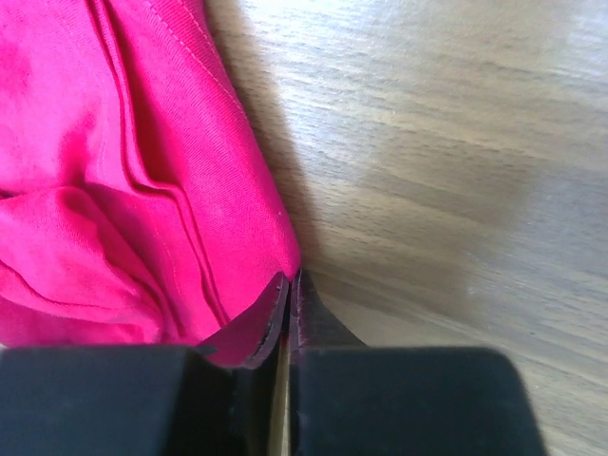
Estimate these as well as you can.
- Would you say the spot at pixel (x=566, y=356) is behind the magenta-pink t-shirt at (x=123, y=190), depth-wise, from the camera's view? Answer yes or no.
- No.
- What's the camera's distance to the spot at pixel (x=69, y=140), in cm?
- 15.3cm.
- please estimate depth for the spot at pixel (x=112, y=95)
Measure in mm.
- 133mm.
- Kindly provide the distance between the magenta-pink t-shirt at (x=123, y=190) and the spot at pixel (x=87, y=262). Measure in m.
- 0.034m.
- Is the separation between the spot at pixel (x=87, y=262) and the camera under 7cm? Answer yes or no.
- No.
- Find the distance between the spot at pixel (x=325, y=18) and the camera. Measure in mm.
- 101mm.
